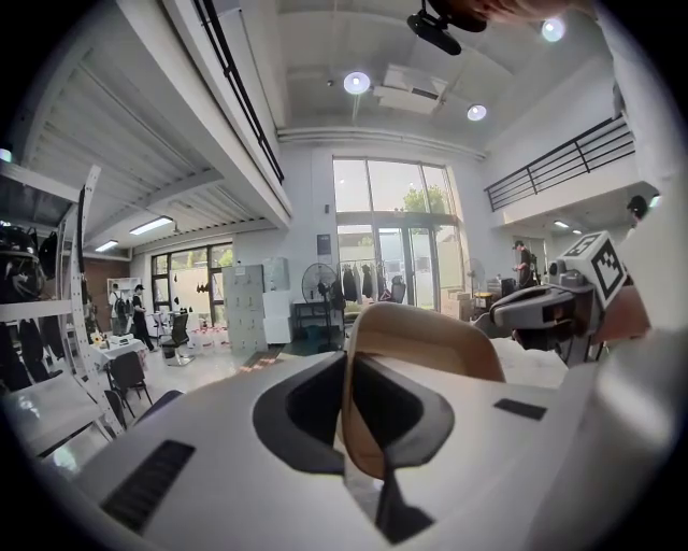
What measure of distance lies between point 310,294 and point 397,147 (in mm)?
4623

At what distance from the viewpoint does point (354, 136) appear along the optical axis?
3303 millimetres

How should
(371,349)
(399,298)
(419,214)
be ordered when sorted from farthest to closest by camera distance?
(419,214) → (399,298) → (371,349)

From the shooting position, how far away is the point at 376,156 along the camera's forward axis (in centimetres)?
389.8

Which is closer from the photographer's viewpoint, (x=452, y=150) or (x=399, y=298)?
(x=399, y=298)

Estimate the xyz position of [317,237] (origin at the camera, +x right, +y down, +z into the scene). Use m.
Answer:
(-0.628, -0.850, 3.517)

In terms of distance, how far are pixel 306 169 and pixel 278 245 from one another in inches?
80.46

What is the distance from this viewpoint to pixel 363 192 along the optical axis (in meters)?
3.908

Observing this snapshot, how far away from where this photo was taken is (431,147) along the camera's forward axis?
3743 millimetres

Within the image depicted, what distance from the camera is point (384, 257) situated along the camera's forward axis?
391.4 centimetres

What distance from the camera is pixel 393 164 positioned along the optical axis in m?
4.057

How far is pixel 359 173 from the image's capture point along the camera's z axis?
3.916 meters

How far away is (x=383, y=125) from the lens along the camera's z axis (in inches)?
126.27

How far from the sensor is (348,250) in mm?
3786

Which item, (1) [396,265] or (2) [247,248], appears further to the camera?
(1) [396,265]

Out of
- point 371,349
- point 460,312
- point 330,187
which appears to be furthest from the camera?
point 330,187

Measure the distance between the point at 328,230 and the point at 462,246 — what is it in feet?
12.440

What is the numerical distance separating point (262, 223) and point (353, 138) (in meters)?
3.070

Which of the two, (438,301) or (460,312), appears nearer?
(460,312)

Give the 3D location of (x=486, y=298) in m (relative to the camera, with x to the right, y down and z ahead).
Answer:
(3.475, 0.571, 3.277)

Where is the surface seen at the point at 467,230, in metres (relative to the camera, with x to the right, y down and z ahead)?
(3.416, -1.266, 3.895)

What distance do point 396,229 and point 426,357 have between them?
4.212 metres

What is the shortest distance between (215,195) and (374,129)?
379.9cm
